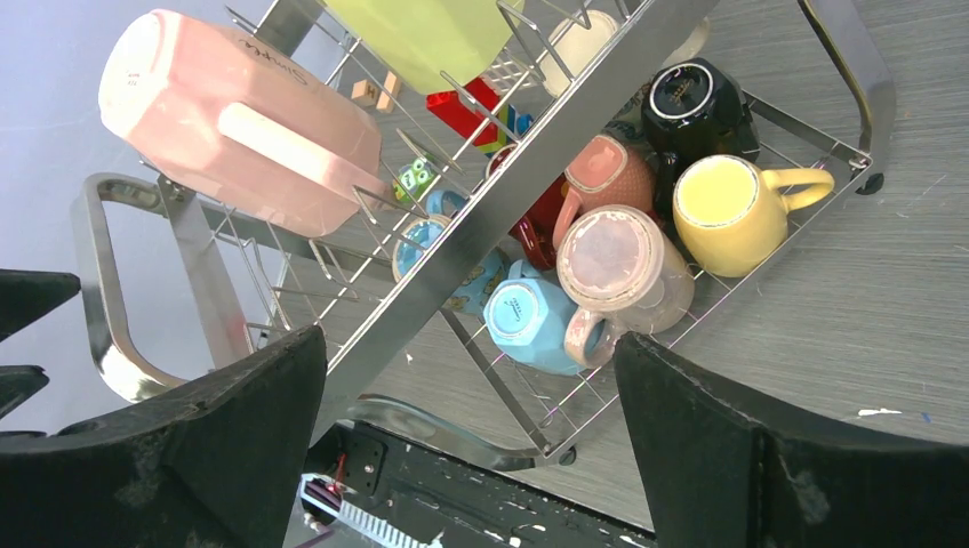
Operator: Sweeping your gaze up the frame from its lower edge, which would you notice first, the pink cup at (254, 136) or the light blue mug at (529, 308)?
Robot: the light blue mug
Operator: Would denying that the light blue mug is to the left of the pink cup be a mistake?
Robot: no
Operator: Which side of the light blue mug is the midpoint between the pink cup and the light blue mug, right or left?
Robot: left
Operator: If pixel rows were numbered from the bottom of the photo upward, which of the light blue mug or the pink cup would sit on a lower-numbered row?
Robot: the light blue mug
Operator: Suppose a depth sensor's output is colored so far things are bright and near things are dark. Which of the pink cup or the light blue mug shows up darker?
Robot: the pink cup
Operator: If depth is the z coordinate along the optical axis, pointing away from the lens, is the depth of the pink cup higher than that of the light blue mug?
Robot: no
